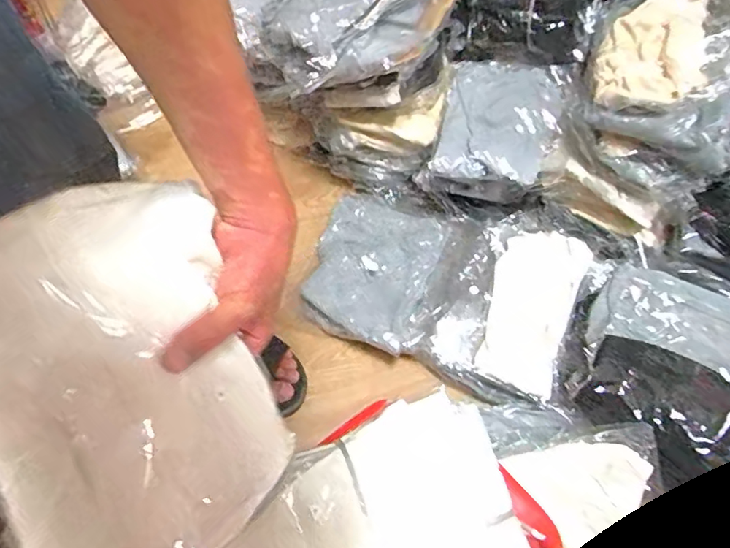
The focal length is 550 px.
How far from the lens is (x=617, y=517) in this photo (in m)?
0.629

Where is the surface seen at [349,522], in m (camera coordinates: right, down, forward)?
(-0.012, 0.196, 0.438)

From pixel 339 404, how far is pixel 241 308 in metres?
0.482

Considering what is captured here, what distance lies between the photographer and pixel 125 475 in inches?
13.75

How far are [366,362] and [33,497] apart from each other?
0.545 metres

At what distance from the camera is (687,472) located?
0.629m

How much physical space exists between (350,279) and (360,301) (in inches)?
1.83

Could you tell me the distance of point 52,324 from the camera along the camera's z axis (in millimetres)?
355

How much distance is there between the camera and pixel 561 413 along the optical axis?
0.694 meters

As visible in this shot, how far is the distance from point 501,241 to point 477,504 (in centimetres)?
45.2

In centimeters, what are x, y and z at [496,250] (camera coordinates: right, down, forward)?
(19.8, -3.5, 82.5)

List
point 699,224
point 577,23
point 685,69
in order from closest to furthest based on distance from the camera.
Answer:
point 685,69 → point 699,224 → point 577,23

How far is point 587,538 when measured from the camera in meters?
0.629

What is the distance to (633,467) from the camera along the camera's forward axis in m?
0.643

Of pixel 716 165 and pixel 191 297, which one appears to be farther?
pixel 716 165

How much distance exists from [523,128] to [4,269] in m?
0.693

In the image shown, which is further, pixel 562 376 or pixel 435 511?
pixel 562 376

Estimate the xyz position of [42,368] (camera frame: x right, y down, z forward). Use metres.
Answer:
(-0.200, 0.059, 0.353)

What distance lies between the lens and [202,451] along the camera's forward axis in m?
0.378

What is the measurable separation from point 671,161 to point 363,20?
17.54 inches

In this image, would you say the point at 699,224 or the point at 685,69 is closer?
the point at 685,69

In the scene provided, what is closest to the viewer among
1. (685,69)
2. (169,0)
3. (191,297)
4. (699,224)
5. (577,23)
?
(169,0)

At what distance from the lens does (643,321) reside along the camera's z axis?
695 millimetres
